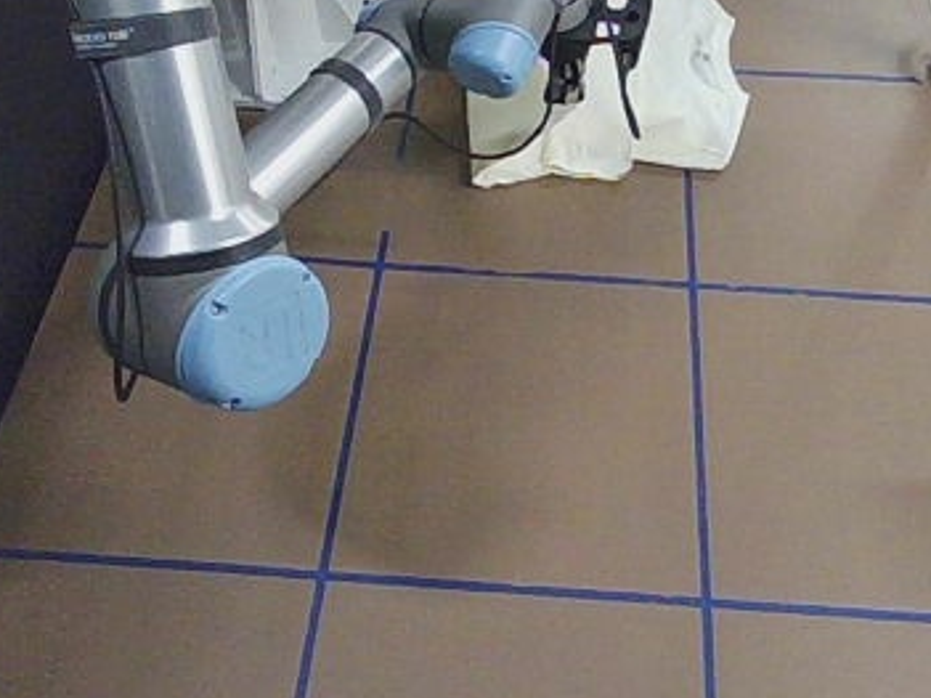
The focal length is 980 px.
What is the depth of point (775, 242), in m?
1.276
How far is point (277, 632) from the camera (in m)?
0.985
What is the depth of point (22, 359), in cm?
119.8
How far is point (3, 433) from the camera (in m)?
1.114
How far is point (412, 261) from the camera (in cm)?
125.6
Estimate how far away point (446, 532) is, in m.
1.051
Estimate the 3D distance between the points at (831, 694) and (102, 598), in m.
0.737
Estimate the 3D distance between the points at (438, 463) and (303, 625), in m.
0.221
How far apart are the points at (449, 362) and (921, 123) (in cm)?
77.2
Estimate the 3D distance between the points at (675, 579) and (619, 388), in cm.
23.2
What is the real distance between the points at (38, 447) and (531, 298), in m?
0.594
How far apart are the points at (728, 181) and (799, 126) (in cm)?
16.0
